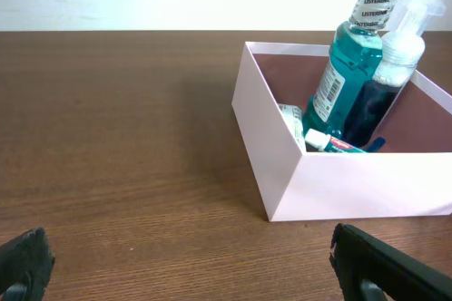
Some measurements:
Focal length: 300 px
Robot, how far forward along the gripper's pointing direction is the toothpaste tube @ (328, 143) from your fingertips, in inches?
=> 8.4 in.
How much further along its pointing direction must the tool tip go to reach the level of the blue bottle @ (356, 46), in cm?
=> 22.3 cm.
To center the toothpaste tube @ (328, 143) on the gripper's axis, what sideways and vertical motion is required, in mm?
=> Right 144 mm / down 73 mm.
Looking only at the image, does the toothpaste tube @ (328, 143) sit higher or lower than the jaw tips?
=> Higher.
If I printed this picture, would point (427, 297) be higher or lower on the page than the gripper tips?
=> Lower.
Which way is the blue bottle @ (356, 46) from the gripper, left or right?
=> Right.
